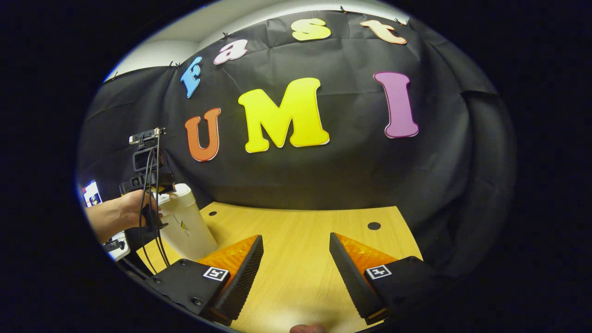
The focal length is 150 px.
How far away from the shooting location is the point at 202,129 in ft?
2.09

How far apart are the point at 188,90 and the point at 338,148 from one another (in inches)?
37.35

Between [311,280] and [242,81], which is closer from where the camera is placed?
[311,280]

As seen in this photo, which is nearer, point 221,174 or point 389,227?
point 389,227

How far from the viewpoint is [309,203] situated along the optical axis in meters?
0.67

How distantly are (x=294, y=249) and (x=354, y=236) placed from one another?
225mm

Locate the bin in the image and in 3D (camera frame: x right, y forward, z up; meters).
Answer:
[188,222], at (-0.350, 0.354, -0.184)

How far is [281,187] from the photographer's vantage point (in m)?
0.64

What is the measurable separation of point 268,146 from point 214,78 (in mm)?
547

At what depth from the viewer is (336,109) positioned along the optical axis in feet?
1.51

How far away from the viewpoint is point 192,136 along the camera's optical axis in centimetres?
66.8

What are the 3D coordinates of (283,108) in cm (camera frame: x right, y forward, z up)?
(-4.9, 50.4, 26.7)

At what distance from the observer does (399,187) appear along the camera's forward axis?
0.52 metres

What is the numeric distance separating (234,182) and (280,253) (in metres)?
0.44

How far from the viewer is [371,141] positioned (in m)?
0.47

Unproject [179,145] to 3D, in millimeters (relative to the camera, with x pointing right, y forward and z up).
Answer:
(-748, 712, 187)

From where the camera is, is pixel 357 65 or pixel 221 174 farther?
pixel 221 174

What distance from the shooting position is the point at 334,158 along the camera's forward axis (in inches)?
20.76
